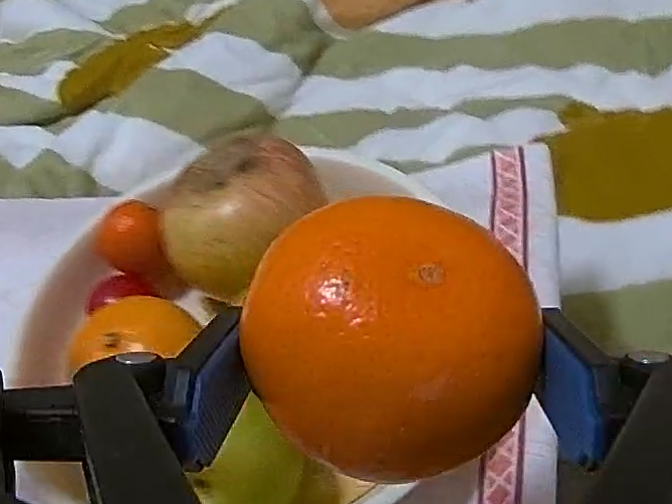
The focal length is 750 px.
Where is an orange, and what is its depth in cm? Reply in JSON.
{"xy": [392, 336], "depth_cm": 11.2}
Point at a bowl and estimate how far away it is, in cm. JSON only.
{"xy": [45, 321], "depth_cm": 29.8}
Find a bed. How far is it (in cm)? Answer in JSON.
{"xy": [377, 29], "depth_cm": 83.8}
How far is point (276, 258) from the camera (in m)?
0.127
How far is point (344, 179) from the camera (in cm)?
34.4
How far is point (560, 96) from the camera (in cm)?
67.4
